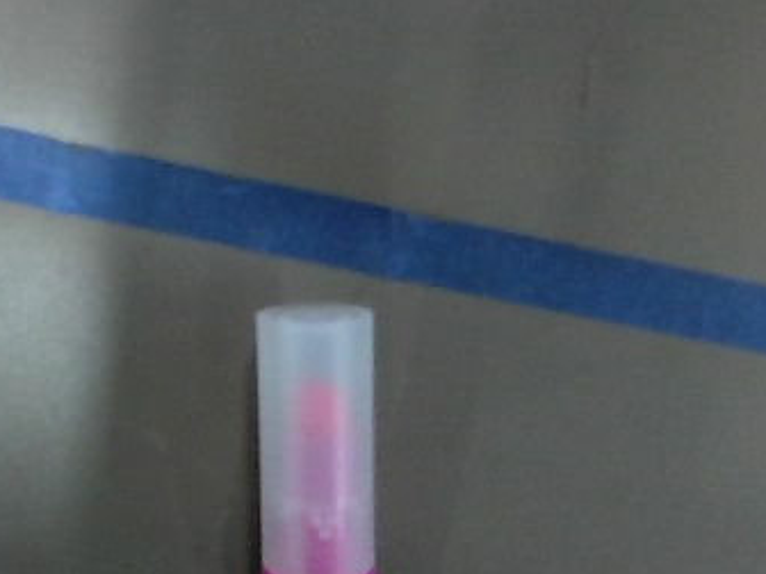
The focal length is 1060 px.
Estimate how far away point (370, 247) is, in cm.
15.2
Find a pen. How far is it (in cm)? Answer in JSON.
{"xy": [315, 349], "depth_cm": 13.9}
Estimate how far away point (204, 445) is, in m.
0.154
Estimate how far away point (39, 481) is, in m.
0.153
